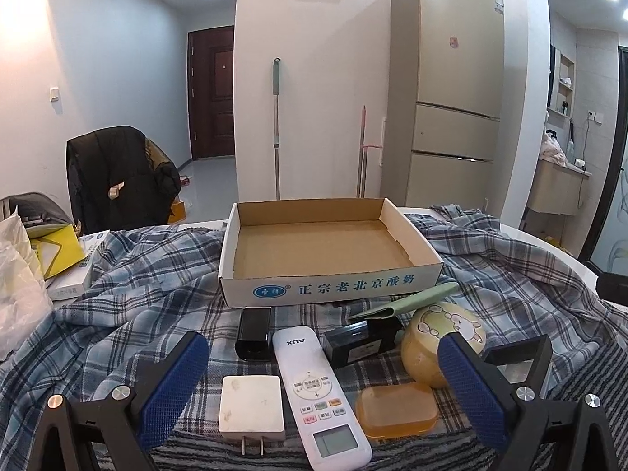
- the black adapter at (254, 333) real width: 0.027 metres
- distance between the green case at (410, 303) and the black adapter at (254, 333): 0.129 metres
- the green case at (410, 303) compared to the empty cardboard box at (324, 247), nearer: The green case
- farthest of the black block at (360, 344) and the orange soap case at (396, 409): The black block
